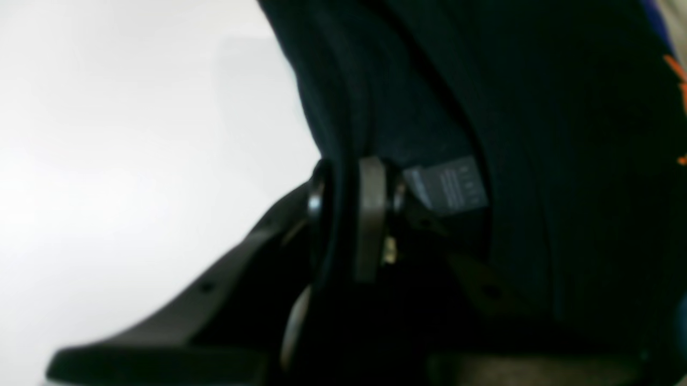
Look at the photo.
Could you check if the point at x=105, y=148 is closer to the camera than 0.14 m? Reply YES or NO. YES
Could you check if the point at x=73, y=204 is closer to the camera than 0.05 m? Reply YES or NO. NO
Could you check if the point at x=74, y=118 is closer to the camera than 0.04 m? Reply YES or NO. NO
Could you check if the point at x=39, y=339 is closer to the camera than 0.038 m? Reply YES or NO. NO
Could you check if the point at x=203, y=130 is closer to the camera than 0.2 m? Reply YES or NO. YES
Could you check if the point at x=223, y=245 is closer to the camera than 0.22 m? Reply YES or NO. YES
